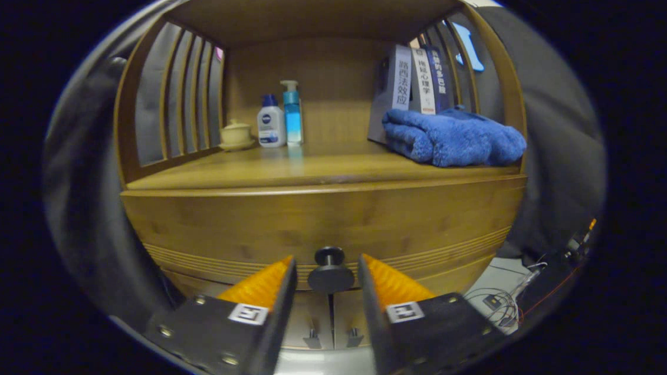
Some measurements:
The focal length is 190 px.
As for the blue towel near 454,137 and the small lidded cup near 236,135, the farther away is the small lidded cup.
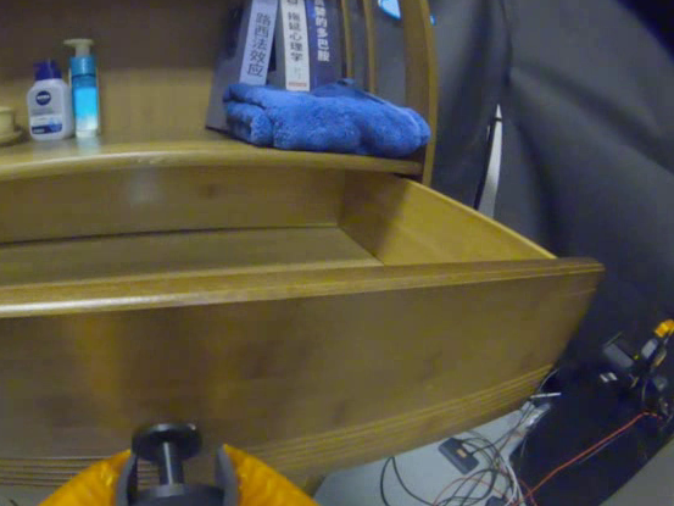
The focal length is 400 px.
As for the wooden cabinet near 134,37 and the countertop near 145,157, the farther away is the wooden cabinet.
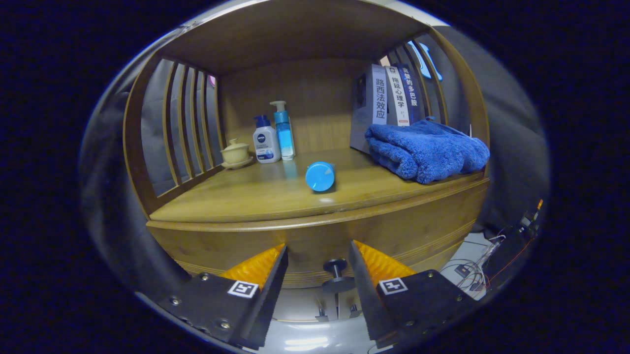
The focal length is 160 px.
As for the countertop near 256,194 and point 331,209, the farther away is the countertop near 256,194.
